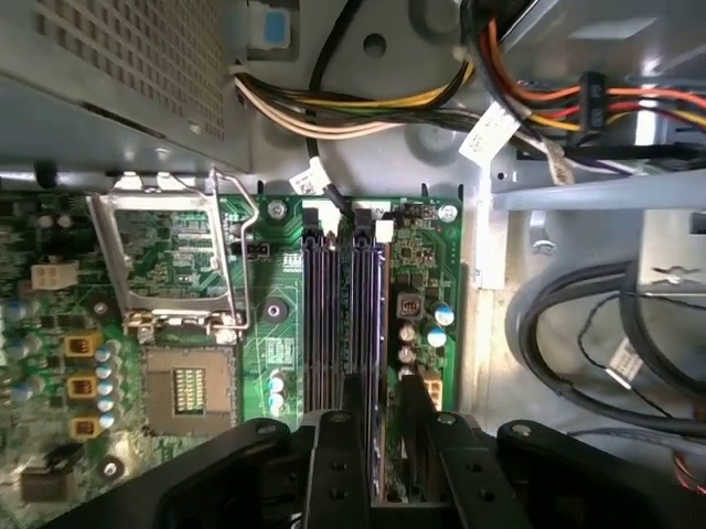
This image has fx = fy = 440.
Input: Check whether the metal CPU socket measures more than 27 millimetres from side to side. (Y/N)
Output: Y.
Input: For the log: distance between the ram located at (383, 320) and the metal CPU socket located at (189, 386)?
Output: Just about 91 millimetres.
